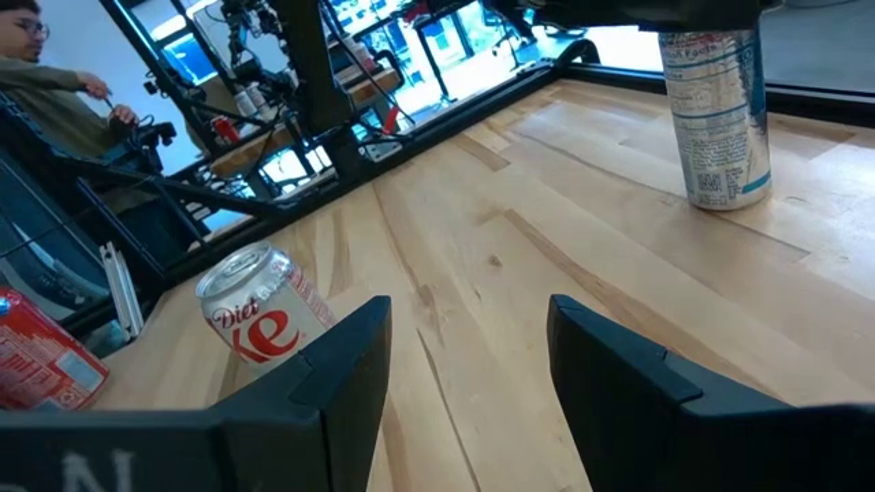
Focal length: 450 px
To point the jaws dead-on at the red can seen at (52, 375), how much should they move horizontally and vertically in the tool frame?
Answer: left by 0.329 metres, down by 0.172 metres
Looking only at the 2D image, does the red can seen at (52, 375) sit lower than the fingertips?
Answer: yes
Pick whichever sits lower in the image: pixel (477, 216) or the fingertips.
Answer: the fingertips
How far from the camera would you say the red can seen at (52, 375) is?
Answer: roughly 0.363 metres
